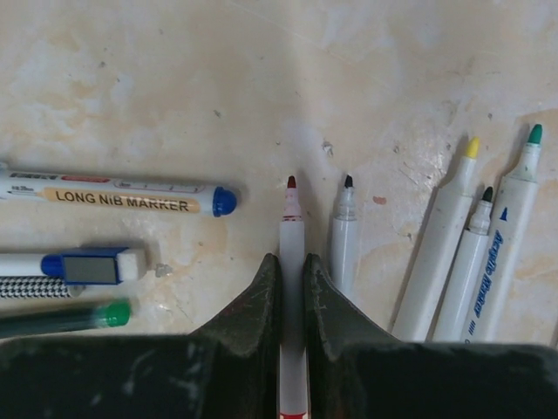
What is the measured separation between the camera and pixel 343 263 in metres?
0.144

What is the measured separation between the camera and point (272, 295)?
10.0cm

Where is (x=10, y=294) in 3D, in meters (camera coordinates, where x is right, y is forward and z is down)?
(-0.112, 0.164, 0.036)

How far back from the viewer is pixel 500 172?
13.4cm

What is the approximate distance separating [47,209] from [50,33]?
0.069 m

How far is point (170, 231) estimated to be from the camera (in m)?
0.157

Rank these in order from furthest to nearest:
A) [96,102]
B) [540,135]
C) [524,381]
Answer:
[96,102] > [540,135] > [524,381]

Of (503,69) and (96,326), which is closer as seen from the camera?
(503,69)

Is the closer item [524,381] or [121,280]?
[524,381]

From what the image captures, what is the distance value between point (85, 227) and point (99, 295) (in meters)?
0.030

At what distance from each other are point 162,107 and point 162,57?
0.73 inches

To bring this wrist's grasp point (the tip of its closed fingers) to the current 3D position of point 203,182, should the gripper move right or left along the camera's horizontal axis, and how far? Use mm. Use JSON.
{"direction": "left", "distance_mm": 37}

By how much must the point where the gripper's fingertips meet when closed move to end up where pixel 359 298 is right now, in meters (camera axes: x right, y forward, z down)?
(0.025, 0.001, 0.015)

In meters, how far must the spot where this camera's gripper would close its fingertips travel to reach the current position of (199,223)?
0.043

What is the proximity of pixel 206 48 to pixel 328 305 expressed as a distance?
105mm

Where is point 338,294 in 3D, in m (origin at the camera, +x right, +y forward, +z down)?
(0.016, 0.101, 0.023)

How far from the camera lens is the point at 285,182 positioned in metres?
0.147

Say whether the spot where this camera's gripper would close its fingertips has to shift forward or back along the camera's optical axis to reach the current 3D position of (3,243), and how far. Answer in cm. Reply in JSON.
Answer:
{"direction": "forward", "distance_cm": 2.0}

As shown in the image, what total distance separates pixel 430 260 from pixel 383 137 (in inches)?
1.94

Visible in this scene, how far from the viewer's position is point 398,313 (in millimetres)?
147

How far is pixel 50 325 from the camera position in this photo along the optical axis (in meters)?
0.168

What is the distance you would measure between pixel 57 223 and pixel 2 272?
0.096ft

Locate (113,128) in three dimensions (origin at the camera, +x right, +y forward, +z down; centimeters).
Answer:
(-6.5, 15.3, -3.2)

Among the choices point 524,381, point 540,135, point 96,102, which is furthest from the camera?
point 96,102

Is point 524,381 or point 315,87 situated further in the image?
point 315,87

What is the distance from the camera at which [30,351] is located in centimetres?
3.5

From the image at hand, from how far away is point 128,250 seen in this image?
0.154 meters
